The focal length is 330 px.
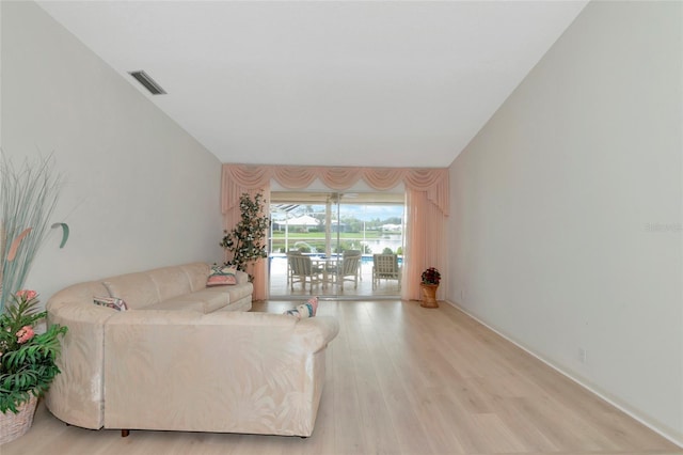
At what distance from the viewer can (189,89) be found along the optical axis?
12.7ft

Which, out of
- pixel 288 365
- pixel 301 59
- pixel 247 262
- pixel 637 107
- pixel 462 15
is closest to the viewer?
pixel 288 365

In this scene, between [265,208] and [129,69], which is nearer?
[129,69]

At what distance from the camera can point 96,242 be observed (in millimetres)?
3127

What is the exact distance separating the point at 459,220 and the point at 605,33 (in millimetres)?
3426

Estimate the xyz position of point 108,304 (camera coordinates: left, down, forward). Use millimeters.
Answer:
(1778, 590, 2486)

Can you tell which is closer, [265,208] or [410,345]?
[410,345]

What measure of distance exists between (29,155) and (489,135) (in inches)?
200

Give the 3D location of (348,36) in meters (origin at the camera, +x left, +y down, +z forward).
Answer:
(-0.07, -1.82, 3.11)

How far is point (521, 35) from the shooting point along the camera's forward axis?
3188mm

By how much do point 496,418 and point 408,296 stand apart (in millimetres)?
4040

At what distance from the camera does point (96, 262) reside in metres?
3.13

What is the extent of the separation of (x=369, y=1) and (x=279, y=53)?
1.08 meters

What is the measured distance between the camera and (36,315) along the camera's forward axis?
204 cm

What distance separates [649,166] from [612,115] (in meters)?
0.57

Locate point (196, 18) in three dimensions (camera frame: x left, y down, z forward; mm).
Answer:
(1260, -1818, 2842)

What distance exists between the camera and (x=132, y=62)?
329 centimetres

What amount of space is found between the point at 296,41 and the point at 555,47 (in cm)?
262

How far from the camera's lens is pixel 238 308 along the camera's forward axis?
15.6 feet

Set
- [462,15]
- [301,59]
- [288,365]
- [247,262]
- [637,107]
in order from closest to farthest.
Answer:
[288,365] → [637,107] → [462,15] → [301,59] → [247,262]

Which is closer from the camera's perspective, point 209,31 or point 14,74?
point 14,74

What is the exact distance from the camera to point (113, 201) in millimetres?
3340

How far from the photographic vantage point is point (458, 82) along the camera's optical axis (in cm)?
391
